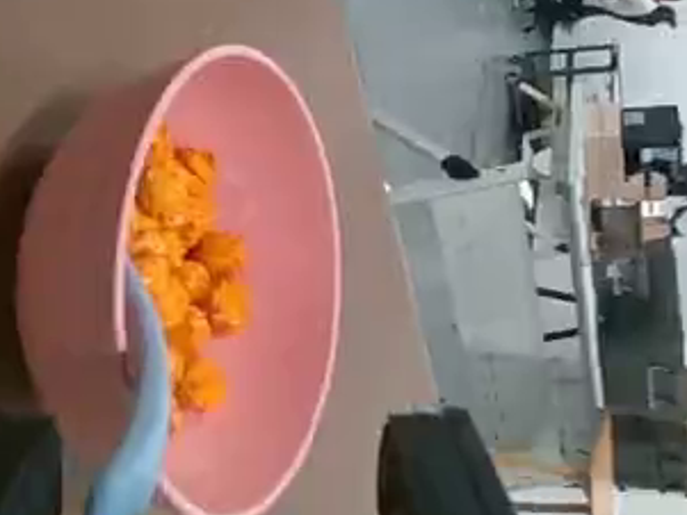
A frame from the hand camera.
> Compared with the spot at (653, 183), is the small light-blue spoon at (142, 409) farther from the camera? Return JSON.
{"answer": false}
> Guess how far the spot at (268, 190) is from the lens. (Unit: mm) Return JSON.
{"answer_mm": 306}
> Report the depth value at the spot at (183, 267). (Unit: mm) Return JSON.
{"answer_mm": 289}
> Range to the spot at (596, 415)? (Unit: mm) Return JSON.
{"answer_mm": 2785}
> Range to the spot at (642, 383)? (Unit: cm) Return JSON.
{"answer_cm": 273.8}
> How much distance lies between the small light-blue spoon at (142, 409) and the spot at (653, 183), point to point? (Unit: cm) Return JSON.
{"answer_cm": 261.3}
